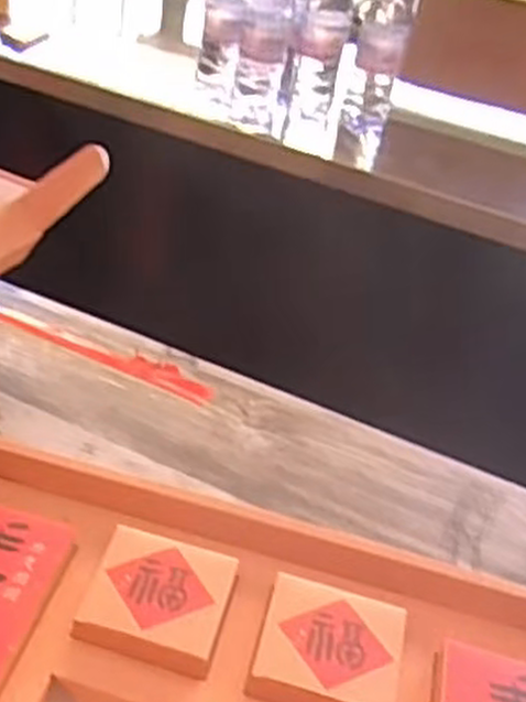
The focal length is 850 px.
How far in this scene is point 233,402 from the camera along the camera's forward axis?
773 millimetres

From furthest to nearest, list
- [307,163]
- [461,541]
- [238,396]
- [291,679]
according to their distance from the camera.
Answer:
[307,163] > [238,396] > [461,541] > [291,679]

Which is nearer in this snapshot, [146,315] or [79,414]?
[79,414]

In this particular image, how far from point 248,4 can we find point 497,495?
0.65 metres

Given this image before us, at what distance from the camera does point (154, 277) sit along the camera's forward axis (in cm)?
146.8

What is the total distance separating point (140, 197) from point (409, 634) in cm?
103.1

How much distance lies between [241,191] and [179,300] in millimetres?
205

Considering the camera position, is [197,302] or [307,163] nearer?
[307,163]

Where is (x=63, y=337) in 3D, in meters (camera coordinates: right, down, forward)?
(-0.193, -0.013, 0.813)

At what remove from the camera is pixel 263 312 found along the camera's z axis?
4.665 ft

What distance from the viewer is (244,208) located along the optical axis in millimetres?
1403

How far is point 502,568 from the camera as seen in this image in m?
0.66

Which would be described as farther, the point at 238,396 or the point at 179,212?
the point at 179,212

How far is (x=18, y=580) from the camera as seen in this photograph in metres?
0.50

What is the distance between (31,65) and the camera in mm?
1160

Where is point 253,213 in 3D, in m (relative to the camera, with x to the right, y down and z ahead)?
(-0.018, -0.215, 1.401)

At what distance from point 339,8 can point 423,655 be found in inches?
31.29

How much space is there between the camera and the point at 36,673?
1.521ft

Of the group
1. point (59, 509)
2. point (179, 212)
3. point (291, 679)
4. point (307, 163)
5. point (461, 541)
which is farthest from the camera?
point (179, 212)

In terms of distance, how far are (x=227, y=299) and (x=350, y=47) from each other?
45.0 cm

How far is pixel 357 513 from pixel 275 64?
0.62 meters

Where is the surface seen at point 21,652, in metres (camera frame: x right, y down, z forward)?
(-0.141, 0.176, 0.468)

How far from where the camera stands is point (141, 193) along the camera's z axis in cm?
142.0
